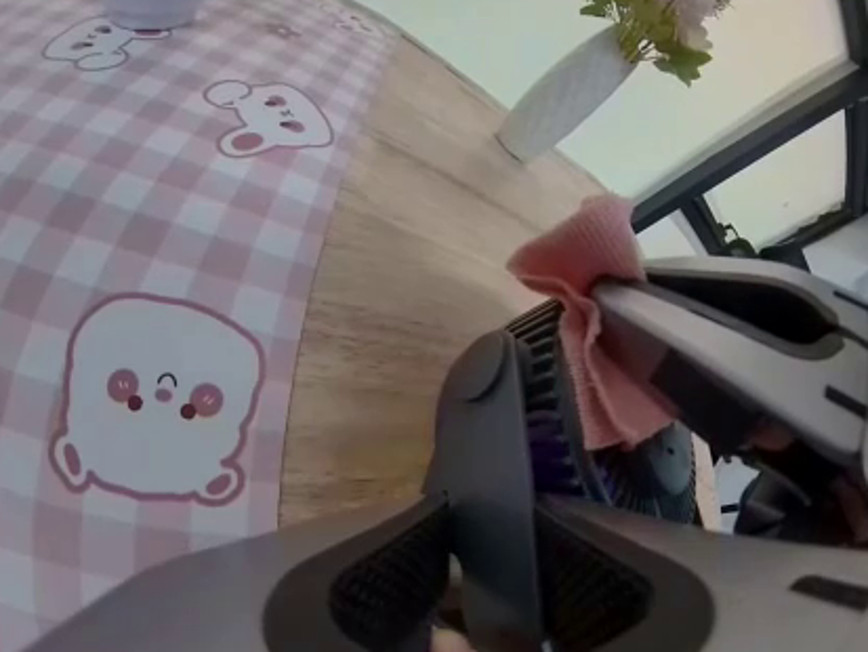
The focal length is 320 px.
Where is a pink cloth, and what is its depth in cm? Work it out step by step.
Position in the image: (591, 247)
Opposite edges: (566, 218), (608, 444)
Size in pixels = sqrt((608 - 566)**2 + (444 - 218)**2) = 230 px
Actual size ~ 8.5 cm
Depth = focal length * actual size / size in pixels = 320 * 8.5 / 230 = 11.8 cm
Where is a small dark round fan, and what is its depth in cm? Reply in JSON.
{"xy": [650, 478], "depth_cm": 11.1}
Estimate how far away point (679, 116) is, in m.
0.81
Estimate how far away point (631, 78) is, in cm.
72.5
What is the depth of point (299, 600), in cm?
4.1
